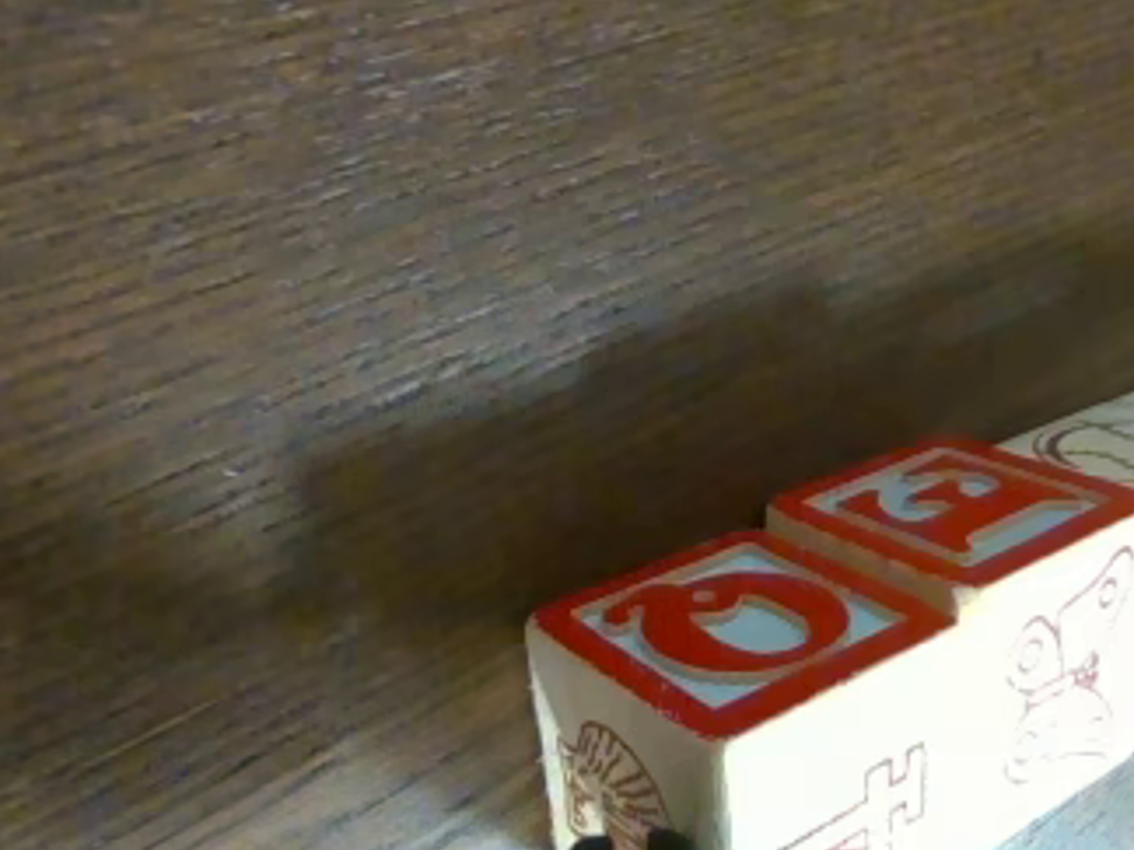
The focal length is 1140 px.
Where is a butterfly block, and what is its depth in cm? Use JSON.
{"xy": [1013, 540], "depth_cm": 10.8}
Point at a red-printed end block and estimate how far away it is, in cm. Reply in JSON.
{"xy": [750, 624], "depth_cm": 10.2}
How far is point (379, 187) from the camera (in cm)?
9.2
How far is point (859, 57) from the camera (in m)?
0.116
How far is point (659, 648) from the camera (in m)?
0.099
